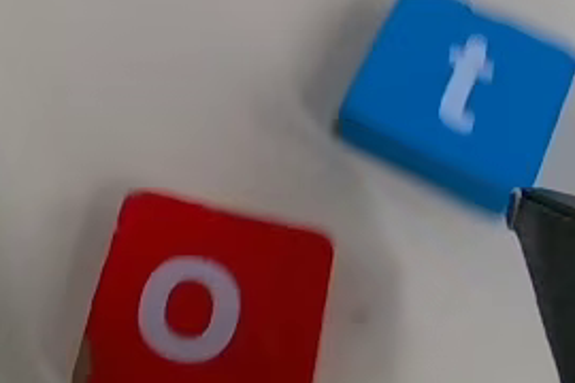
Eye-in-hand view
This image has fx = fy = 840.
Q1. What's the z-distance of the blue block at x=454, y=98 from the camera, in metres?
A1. Estimated at 0.137 m.

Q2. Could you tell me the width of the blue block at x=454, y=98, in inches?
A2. About 1.3 in, judging by the image.

